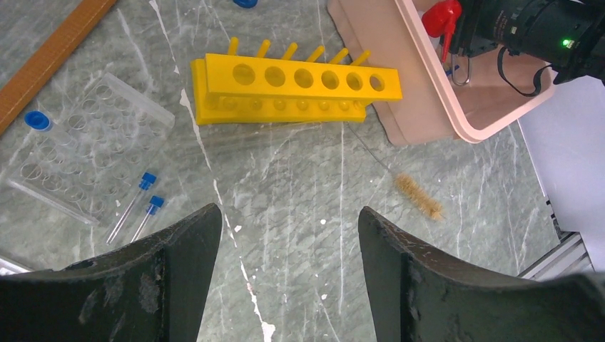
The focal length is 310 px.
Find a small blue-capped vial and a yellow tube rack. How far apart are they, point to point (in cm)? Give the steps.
Small blue-capped vial: at (36, 120), depth ~ 23.5 cm
Yellow tube rack: at (300, 85), depth ~ 33.6 cm
Offset across the image ~ 21.0 cm
Depth offset = 33.6 - 23.5 = 10.1 cm
Distance = sqrt(offset across the image**2 + depth offset**2) = sqrt(21.0**2 + 10.1**2) = 23.3 cm
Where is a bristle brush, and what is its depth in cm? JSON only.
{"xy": [418, 197], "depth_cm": 47.7}
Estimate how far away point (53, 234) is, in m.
0.29
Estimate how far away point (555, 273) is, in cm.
58.3
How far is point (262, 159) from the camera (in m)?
0.39
